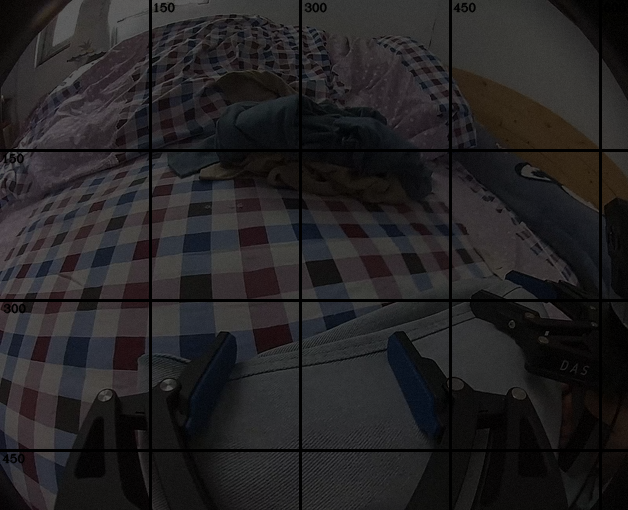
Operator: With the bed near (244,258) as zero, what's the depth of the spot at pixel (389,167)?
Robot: Approximately 8 cm
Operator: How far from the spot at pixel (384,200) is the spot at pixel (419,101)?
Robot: Approximately 41 cm
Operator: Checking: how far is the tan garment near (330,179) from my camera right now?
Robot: Approximately 27 cm
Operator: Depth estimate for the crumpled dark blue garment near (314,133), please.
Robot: Approximately 24 cm
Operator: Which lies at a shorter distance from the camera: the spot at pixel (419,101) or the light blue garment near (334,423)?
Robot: The light blue garment near (334,423)
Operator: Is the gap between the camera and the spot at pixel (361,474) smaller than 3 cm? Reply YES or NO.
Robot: NO
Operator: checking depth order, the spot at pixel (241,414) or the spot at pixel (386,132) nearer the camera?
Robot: The spot at pixel (241,414)
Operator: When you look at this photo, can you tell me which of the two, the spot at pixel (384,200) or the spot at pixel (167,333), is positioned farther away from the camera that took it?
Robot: The spot at pixel (384,200)
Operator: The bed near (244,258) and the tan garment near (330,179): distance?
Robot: Approximately 15 cm
